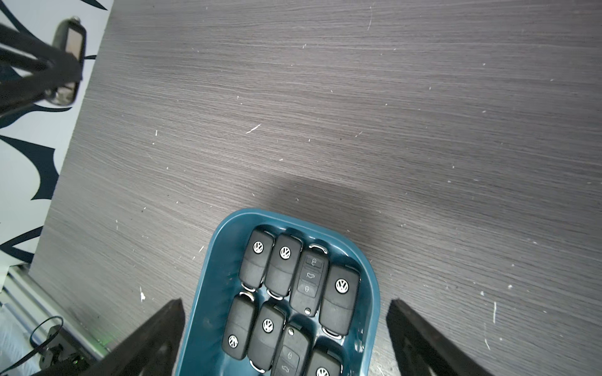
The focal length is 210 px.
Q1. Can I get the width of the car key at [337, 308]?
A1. 3.1 centimetres

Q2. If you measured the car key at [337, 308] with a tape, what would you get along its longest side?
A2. 6.6 centimetres

